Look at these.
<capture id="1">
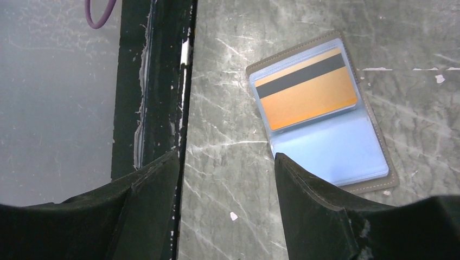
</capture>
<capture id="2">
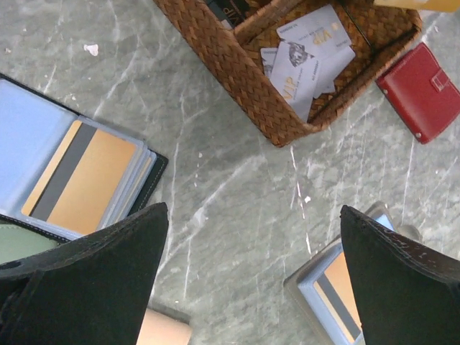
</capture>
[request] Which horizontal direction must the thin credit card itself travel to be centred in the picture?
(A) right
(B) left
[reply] (A)
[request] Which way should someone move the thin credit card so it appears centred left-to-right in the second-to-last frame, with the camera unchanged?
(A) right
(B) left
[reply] (B)
